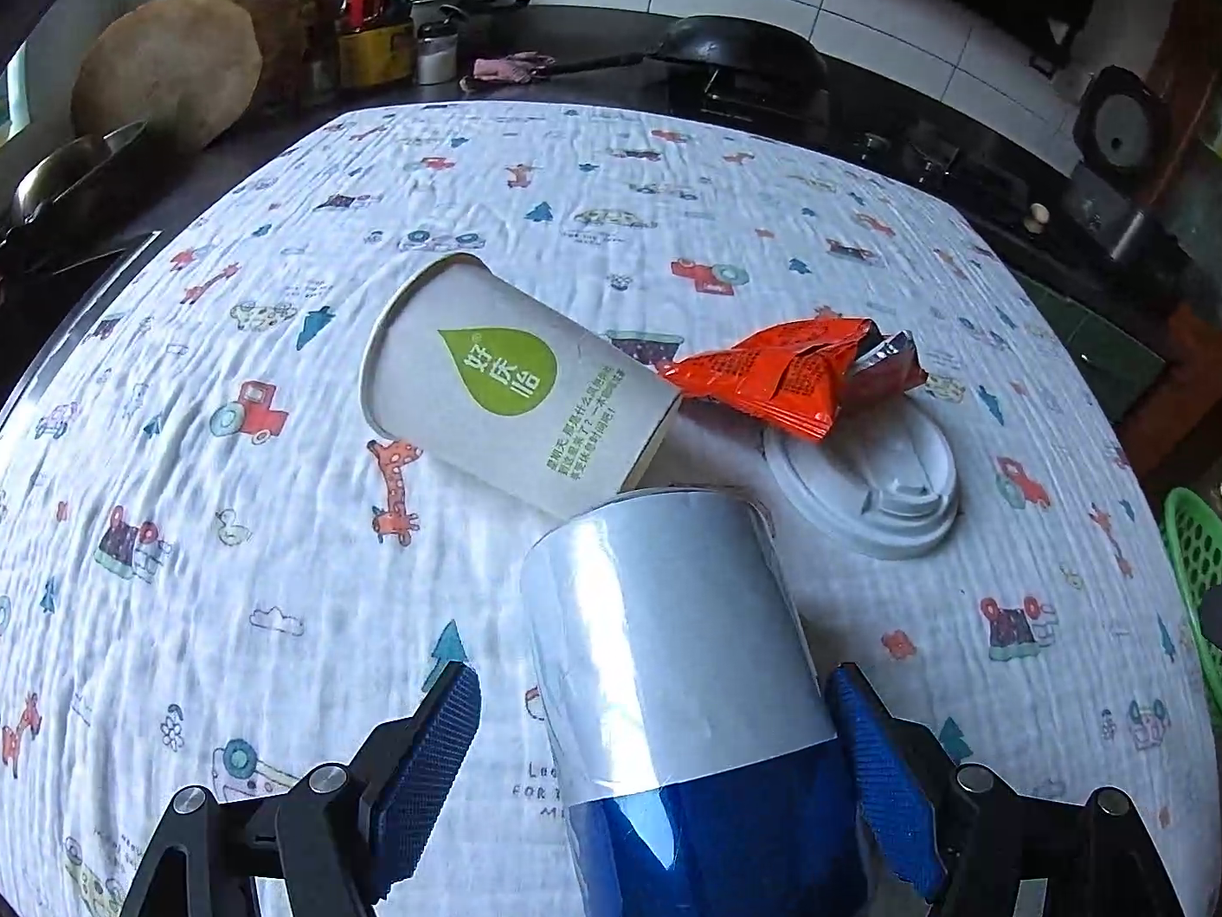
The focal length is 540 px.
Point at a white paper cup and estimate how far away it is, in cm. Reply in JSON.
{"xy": [511, 395], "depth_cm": 13.4}
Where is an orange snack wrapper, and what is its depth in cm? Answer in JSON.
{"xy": [787, 373], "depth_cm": 17.7}
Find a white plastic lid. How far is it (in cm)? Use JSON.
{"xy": [874, 490], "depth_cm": 18.8}
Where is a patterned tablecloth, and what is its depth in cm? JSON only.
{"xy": [216, 620], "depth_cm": 13.5}
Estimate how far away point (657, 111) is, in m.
0.515
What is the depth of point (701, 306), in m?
0.259
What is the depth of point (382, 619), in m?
0.150
